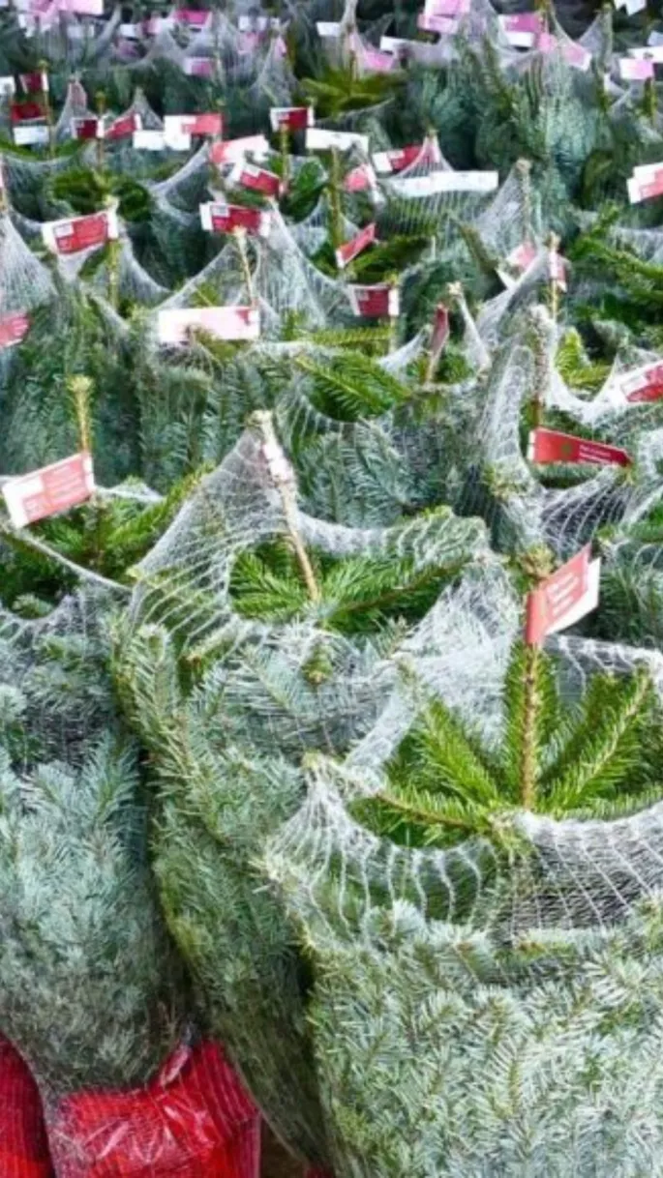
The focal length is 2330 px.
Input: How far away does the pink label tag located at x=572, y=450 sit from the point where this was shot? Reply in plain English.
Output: 9.7 feet or so.
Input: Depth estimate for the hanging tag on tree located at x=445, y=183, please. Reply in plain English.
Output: Roughly 13.8 feet from the viewpoint.
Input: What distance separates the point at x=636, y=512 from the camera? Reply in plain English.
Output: 9.6 feet, roughly.
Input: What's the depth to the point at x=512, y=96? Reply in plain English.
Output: Around 15.0 feet.
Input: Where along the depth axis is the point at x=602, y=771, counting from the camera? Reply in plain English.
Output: That's 7.6 feet.
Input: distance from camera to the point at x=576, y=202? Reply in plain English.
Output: It's roughly 14.9 feet from the lens.
